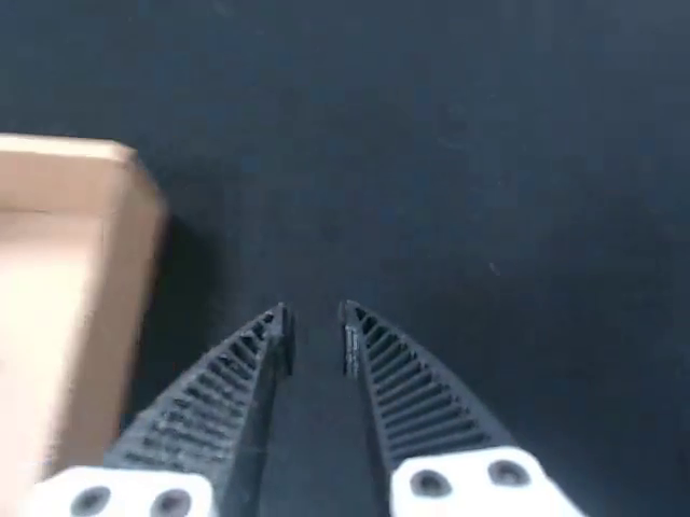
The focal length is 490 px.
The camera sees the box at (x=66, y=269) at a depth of 0.202 m.
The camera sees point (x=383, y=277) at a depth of 0.203 m.
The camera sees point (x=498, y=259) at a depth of 0.207 m.
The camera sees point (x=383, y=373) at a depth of 0.104 m.
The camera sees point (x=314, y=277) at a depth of 0.202 m.
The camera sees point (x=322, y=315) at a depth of 0.197 m.
